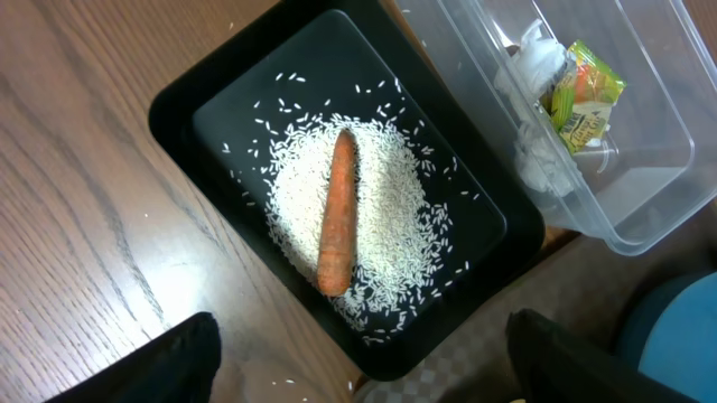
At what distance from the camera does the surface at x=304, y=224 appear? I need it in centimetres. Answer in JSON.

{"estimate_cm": 29.8}

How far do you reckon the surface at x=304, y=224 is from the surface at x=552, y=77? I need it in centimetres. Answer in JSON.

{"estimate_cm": 23.4}

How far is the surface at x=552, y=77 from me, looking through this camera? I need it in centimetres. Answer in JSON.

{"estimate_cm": 29.1}

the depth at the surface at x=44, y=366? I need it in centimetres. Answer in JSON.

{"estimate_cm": 27.5}

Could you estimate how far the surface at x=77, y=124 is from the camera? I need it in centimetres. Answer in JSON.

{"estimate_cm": 27.4}

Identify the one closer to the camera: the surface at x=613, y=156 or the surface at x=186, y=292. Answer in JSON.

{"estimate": "surface at x=186, y=292"}

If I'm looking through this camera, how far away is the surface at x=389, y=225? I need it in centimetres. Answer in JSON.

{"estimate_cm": 30.7}

